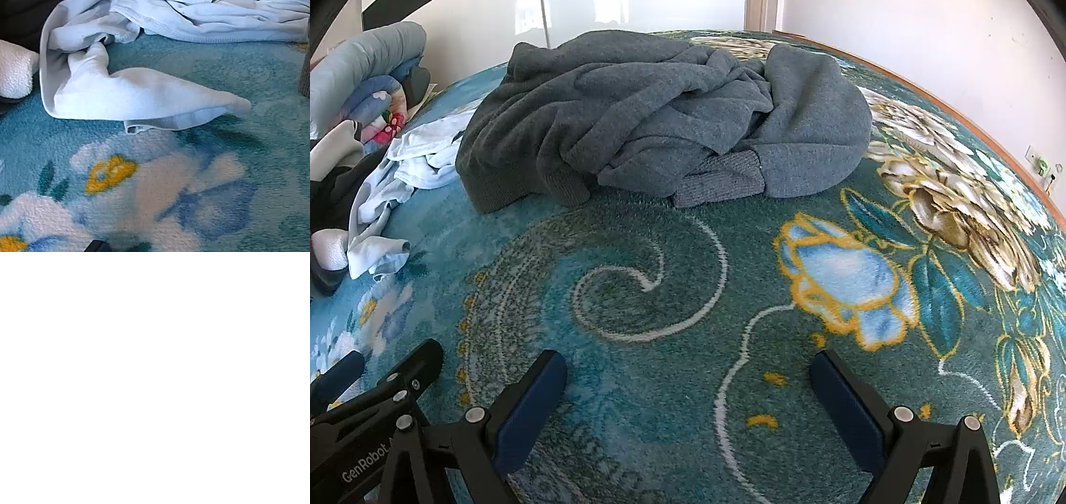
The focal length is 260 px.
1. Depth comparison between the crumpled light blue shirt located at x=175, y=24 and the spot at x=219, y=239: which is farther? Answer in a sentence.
The crumpled light blue shirt located at x=175, y=24 is further away.
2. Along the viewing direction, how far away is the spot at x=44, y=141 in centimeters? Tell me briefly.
15.2 cm or so.
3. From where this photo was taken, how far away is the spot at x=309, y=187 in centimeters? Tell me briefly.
9.9 cm, roughly.
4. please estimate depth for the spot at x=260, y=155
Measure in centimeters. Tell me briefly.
Roughly 11.6 cm.
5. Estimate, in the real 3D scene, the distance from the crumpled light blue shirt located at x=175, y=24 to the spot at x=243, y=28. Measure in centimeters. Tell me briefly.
About 5.7 cm.
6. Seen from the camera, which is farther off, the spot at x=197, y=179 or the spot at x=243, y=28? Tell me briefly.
Looks like the spot at x=243, y=28.
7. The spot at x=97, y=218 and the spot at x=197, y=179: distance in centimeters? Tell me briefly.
4.8 cm
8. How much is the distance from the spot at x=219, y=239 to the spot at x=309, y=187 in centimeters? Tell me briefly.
Around 4.7 cm.
